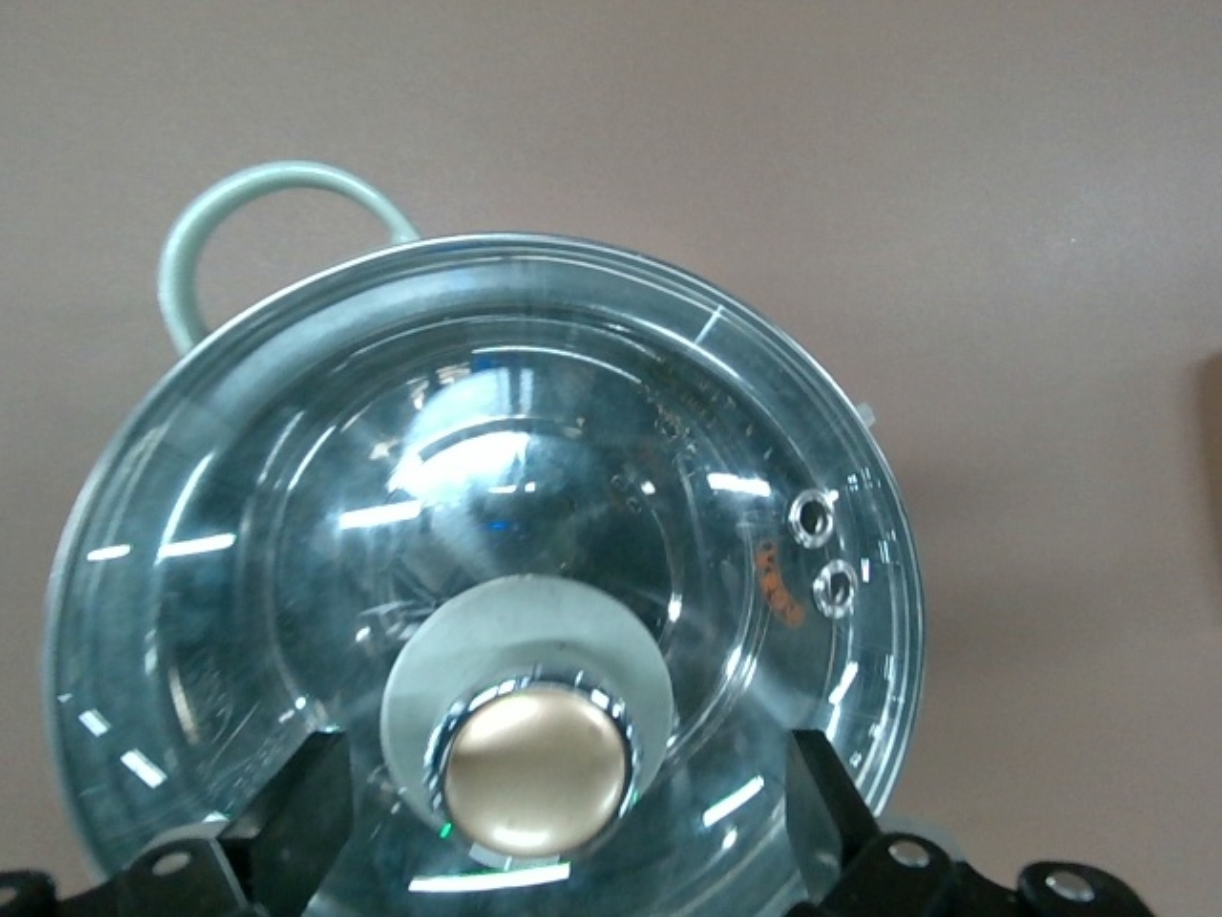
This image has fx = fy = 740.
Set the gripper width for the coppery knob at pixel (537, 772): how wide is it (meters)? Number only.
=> 0.037
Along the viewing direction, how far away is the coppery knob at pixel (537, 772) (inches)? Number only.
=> 5.8
